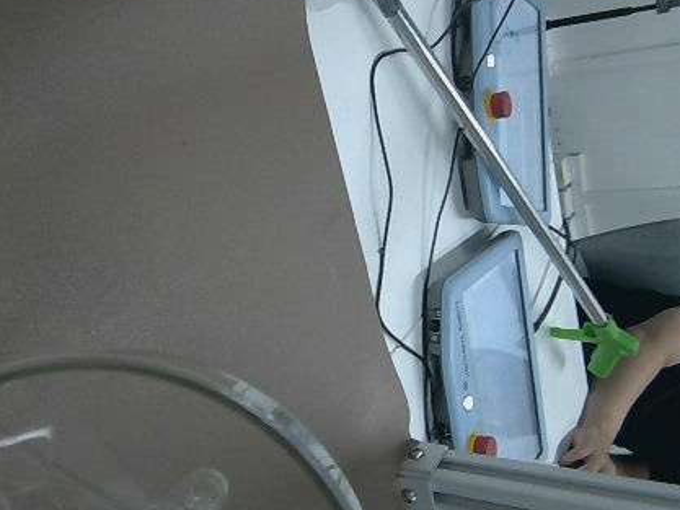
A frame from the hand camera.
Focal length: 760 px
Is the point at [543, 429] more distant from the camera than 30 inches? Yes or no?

yes

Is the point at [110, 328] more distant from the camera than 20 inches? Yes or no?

no

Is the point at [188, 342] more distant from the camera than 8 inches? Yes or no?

yes

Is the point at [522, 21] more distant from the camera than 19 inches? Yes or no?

yes

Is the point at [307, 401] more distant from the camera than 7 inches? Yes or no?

yes

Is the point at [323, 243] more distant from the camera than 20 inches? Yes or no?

no

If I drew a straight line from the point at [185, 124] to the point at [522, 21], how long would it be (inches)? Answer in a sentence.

It's about 29.0 inches.

